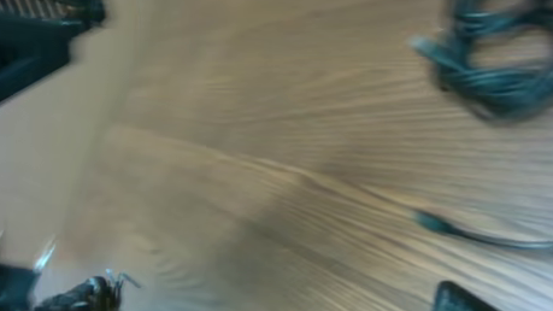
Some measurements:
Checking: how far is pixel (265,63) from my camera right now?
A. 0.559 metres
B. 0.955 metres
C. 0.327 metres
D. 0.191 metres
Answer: A
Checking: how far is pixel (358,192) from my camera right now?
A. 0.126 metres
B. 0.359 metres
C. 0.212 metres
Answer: B
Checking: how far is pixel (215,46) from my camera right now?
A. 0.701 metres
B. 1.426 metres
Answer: A
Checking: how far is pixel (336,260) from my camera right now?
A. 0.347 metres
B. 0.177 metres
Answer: A
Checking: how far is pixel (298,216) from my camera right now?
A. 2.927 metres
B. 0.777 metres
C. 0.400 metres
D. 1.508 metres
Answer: C
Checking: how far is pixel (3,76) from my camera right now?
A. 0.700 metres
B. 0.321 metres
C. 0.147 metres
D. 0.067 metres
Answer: C
